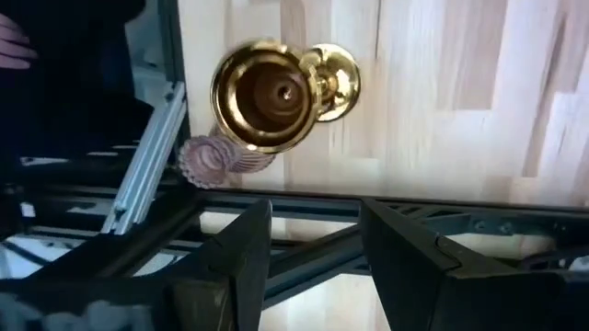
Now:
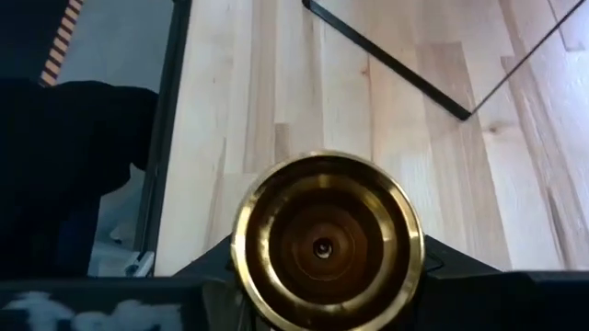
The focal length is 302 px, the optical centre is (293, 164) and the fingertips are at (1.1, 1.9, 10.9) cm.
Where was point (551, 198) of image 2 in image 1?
[564, 21]
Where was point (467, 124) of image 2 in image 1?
out of view
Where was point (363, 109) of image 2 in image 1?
out of view
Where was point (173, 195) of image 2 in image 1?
[188, 21]
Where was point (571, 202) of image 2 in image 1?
[583, 26]
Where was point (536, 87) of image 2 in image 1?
out of view
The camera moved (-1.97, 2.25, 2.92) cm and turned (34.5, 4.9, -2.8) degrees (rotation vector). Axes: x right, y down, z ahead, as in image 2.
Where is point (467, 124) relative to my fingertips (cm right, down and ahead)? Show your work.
Same point in image 1: out of view, so can't triangulate
Estimated depth ≈ 25.7 cm
Right of the camera = (x - centre x) × depth / focal length = (467 - 293) × 25.7 / 302 = 14.8 cm
Down from the camera = (y - centre y) × depth / focal length = (124 - 164) × 25.7 / 302 = -3.4 cm
Offset = (right, down, depth) - fingertips = (14.8, -3.4, 25.7) - (1.1, 1.9, 10.9) = (13.7, -5.3, 14.8) cm
Would the fingertips close on that exact spot? no
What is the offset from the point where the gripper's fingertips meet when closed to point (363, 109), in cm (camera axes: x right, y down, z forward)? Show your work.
Same point in image 1: out of view, so can't triangulate
Estimated depth ≈ 27.2 cm
Right of the camera = (x - centre x) × depth / focal length = (363 - 293) × 27.2 / 302 = 6.3 cm
Down from the camera = (y - centre y) × depth / focal length = (109 - 164) × 27.2 / 302 = -5.0 cm
Offset = (right, down, depth) - fingertips = (6.3, -5.0, 27.2) - (1.1, 1.9, 10.9) = (5.2, -6.9, 16.3) cm
Would the fingertips close on that exact spot? no
